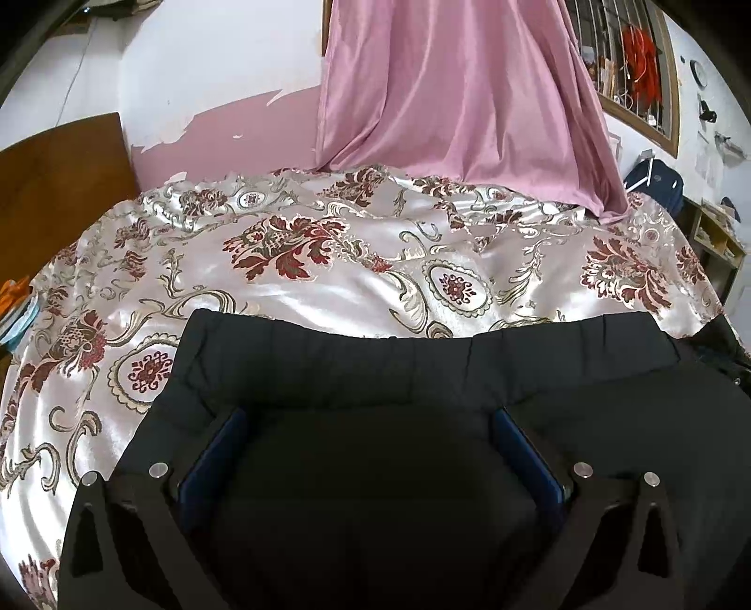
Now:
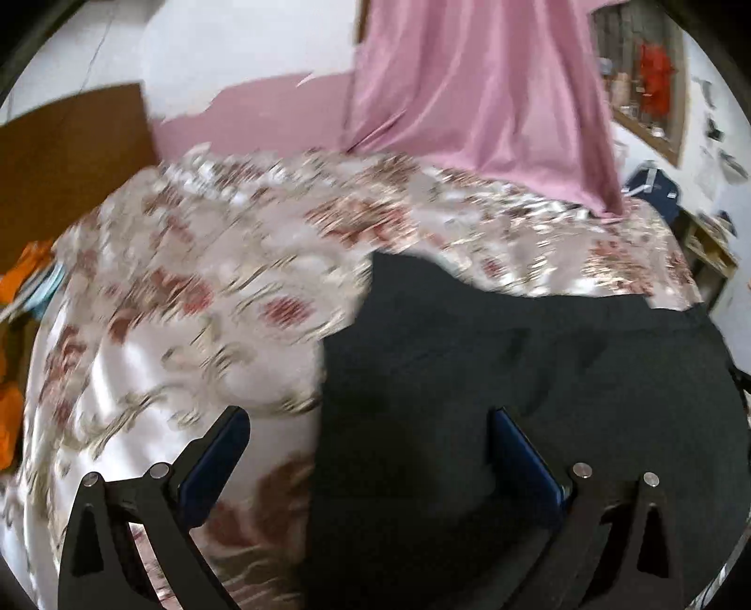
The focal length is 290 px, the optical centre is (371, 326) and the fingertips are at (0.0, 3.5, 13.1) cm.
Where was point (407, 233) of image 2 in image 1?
[328, 256]
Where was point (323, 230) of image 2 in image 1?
[237, 259]
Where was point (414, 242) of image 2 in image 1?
[334, 266]
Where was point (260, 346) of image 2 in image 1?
[112, 414]
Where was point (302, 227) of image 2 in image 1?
[220, 257]
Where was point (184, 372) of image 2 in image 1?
[59, 433]
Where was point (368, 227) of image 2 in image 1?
[284, 251]
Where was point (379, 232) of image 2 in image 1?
[295, 257]
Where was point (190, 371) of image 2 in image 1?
[63, 433]
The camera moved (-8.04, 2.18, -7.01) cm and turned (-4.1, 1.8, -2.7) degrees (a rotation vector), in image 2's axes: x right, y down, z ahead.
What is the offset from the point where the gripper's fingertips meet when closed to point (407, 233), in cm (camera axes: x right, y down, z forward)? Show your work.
In image 1: (328, 256)
Lens distortion: small
Without the rotation = (328, 256) rotated by (4.1, -1.8, 2.7) degrees = (322, 231)
Parallax in x = 322 − 407 = -85 px
Pixels from centre = 322 − 371 = -49 px
Depth = (focal length × move right − pixels from centre × move ahead) ÷ parallax = (290 × (-8.04) − (-49) × (-7.01)) ÷ (-85) = (-2331.6 − 343.49) ÷ (-85) = -2675.09 ÷ (-85) = 31.5 cm
Right of the camera ≈ 4.1 cm
Down from the camera ≈ -10.5 cm
From the fingertips = (right, down, depth) − fingertips = (4.1, -10.5, 31.5) − (0.0, 3.5, 13.1) = (4.1, -14.0, 18.4) cm
Would the fingertips close on that exact spot? no
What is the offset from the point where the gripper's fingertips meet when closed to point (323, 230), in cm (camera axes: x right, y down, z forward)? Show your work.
In image 1: (237, 259)
Lens distortion: too large to triangulate
Depth by eye ≈ 31.4 cm
Right of the camera ≈ -5.4 cm
Down from the camera ≈ -10.9 cm
From the fingertips = (right, down, depth) − fingertips = (-5.4, -10.9, 31.4) − (0.0, 3.5, 13.1) = (-5.4, -14.4, 18.3) cm
Would the fingertips close on that exact spot? no
